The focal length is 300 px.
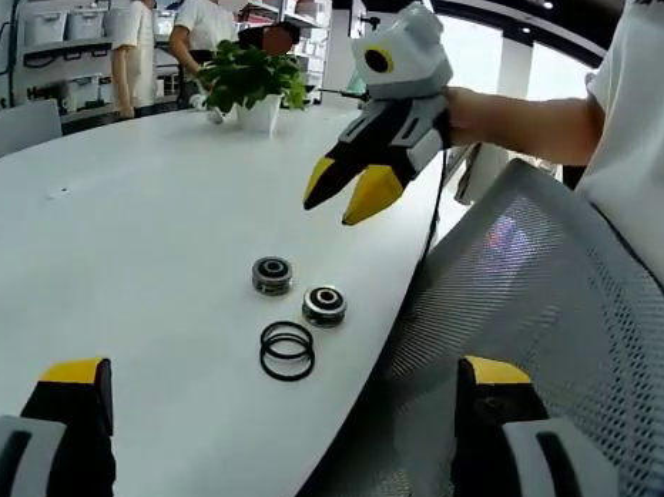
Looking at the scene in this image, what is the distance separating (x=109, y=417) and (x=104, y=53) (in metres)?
3.07

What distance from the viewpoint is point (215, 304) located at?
10.56 inches

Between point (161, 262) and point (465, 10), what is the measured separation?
610.5 centimetres

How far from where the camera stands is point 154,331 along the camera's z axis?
8.78 inches

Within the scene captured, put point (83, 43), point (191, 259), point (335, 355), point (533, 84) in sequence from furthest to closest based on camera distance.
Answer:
point (533, 84), point (83, 43), point (191, 259), point (335, 355)

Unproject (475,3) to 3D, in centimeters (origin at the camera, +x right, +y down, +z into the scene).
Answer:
(256.7, -390.4, 330.1)

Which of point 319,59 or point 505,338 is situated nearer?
point 505,338

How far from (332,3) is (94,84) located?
16.454ft

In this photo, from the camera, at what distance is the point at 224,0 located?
124.2cm

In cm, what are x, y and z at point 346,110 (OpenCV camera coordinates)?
(10.9, -84.6, 171.8)

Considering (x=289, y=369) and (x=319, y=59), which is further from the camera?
(x=319, y=59)

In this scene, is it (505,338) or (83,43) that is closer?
(505,338)

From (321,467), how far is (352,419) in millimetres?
50

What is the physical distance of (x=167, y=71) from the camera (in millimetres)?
2270

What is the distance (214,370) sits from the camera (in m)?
0.21

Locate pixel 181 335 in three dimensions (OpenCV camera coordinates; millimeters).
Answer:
(-126, 77, 228)

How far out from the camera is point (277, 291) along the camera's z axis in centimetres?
29.4

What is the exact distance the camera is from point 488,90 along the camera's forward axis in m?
4.46

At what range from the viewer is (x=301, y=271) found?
1.101 feet

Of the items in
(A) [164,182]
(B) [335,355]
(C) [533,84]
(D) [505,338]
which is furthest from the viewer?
(C) [533,84]

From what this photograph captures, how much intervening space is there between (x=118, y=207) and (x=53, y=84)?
7.838 feet

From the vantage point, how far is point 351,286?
328 millimetres

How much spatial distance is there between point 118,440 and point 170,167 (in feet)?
1.79
